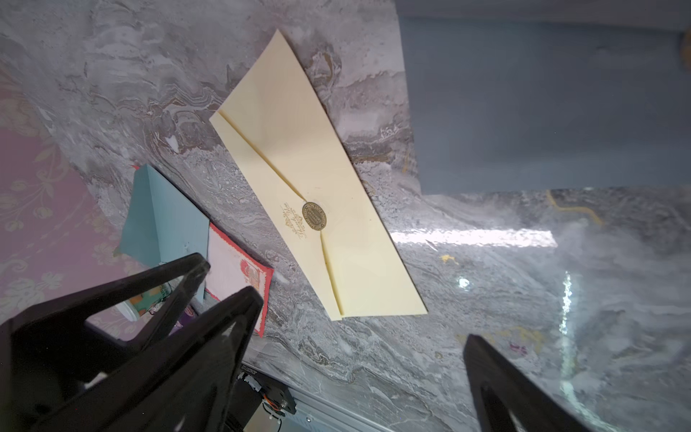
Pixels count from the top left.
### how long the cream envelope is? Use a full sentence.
The estimate for the length of the cream envelope is 221 millimeters.

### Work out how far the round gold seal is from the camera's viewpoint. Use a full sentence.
The range from the camera to the round gold seal is 212 millimeters.

